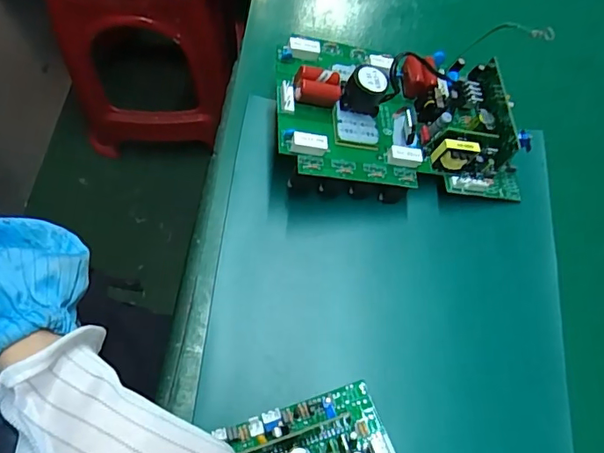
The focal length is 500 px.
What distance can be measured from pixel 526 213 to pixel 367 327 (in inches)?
5.76

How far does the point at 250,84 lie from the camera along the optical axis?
0.401 meters

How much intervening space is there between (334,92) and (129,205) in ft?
3.062

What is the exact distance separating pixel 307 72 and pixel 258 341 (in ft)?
0.574

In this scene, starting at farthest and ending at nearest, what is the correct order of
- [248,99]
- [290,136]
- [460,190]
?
1. [248,99]
2. [460,190]
3. [290,136]

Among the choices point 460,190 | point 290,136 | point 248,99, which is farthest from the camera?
point 248,99

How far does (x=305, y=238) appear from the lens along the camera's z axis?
1.137 ft

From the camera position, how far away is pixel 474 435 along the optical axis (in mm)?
301

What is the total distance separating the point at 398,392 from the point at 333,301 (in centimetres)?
6.9

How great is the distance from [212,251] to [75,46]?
821 millimetres

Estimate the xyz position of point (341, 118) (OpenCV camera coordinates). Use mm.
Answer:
(26, -72, 336)

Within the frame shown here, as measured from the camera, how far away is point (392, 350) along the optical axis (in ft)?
1.052

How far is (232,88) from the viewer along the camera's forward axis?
15.83 inches

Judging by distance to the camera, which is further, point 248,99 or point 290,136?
point 248,99

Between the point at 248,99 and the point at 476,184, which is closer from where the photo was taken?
the point at 476,184

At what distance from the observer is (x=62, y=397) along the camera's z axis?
0.194 m

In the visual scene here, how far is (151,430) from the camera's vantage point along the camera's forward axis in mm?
194

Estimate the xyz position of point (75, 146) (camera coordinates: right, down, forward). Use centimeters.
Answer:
(-54.8, -19.5, 122.1)

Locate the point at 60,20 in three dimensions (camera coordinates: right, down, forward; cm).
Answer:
(-44.8, -38.1, 93.2)

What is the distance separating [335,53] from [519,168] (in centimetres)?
15.9

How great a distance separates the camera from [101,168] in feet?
3.939

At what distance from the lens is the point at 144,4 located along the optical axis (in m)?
0.851

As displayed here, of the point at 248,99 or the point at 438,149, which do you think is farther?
the point at 248,99
